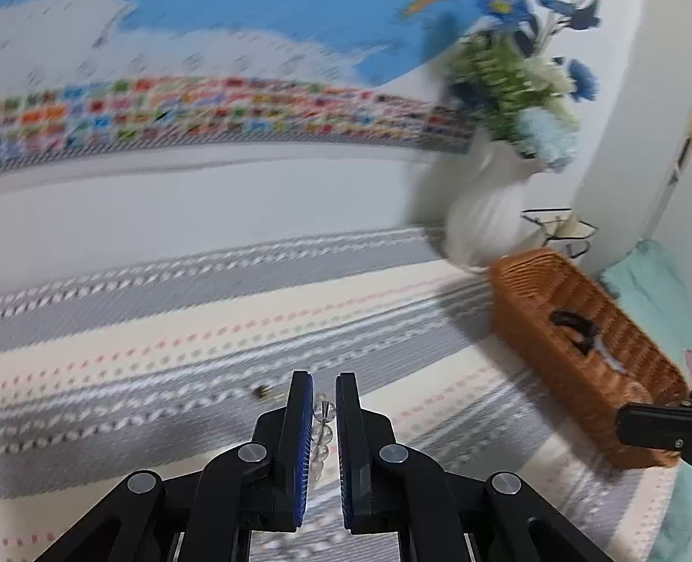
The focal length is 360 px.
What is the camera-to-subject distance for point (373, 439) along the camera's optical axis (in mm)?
82

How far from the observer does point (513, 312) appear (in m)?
0.32

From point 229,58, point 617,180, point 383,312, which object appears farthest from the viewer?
point 617,180

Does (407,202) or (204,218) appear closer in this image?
(204,218)

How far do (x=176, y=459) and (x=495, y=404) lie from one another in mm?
261

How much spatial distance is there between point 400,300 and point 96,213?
0.30m

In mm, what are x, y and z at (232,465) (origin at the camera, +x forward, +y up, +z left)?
(68, -40, 24)

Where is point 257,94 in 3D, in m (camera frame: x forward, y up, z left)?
(0.264, 0.154, 0.071)

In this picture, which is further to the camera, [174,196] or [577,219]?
[577,219]

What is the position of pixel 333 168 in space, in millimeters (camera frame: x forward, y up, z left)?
(360, 116, 12)

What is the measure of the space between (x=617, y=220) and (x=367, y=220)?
2.383 ft

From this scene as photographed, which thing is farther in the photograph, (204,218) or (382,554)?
(204,218)

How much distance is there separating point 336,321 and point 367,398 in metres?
0.08

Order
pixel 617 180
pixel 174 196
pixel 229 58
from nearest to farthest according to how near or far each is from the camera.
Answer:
pixel 229 58, pixel 174 196, pixel 617 180

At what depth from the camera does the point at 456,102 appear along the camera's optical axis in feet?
1.26

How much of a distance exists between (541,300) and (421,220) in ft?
0.65

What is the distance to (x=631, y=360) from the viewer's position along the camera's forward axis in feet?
1.13

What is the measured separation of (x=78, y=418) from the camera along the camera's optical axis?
0.18 meters

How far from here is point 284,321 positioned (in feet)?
1.01

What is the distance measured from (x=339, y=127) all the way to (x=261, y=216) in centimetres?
11.8

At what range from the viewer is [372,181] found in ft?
1.32

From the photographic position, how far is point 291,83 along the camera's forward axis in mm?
273

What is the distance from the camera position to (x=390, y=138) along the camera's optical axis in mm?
373
